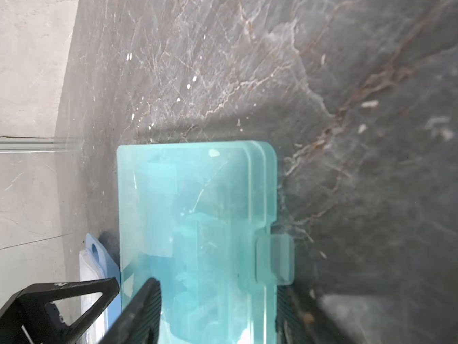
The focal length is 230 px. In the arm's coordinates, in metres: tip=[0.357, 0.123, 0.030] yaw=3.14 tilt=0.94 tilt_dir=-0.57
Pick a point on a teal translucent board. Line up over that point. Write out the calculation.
Teal translucent board: pixel (215, 330)
Where the gripper would land: (252, 274)
Error right in the image ~ -0.030 m
Error up in the image ~ -0.042 m
Image right, in the arm's axes = (cos(yaw), sin(yaw)) = (cos(3.14), sin(3.14)) = (-1.000, 0.002)
Image up, in the arm's axes = (-sin(yaw), cos(yaw)) = (-0.002, -1.000)
Move = error right * image right + error up * image up = -0.030 * (-1.000, 0.002) + (-0.042) * (-0.002, -1.000) = (0.030, 0.042) m
Goal = tip + move = (0.357, 0.123) + (0.030, 0.042) = (0.387, 0.165) m
Distance to move = sqrt(0.030**2 + 0.042**2) = 0.052 m
Lined up before moving (within 0.02 m)? 0.052 >= 0.02, so no
